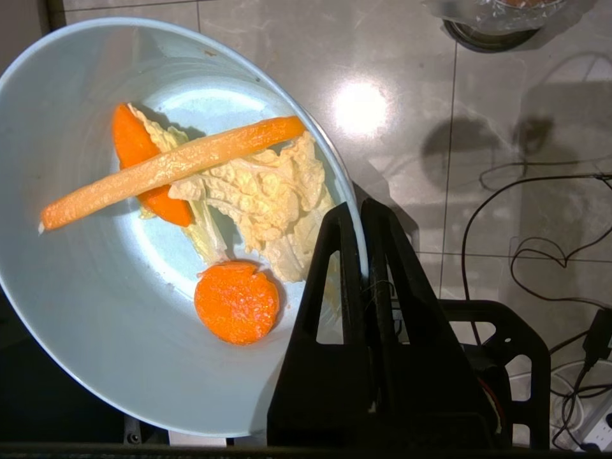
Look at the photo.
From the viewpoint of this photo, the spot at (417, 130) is nine hundred fifty-two millimetres away.
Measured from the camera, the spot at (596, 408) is one thousand eight millimetres away.
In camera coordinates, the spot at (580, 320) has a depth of nine hundred sixty-five millimetres.
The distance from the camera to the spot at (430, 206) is nine hundred eighty-seven millimetres.
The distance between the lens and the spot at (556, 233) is nine hundred thirty millimetres.
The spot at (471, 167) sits nine hundred forty-two millimetres from the camera.
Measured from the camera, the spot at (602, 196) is eight hundred eighty-seven millimetres away.
